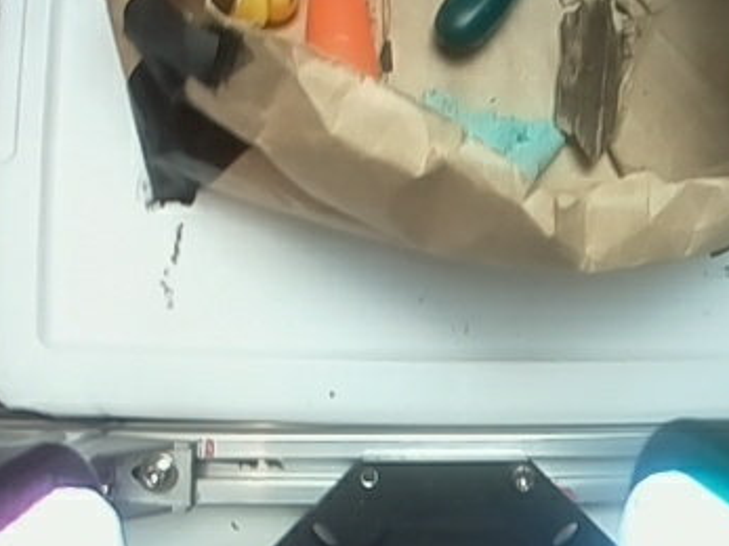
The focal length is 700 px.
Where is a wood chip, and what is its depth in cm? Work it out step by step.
Location: (595, 80)
Edge pixels: (558, 75), (621, 80)
Apparent span = √((621 − 558)² + (80 − 75)²) = 63 px
Actual span ≈ 2.8 cm
Distance = focal length × actual span / apparent span = 700 × 2.8 / 63 = 31.1 cm
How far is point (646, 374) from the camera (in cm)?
28.9
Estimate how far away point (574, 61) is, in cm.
29.9
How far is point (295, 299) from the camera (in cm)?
29.6
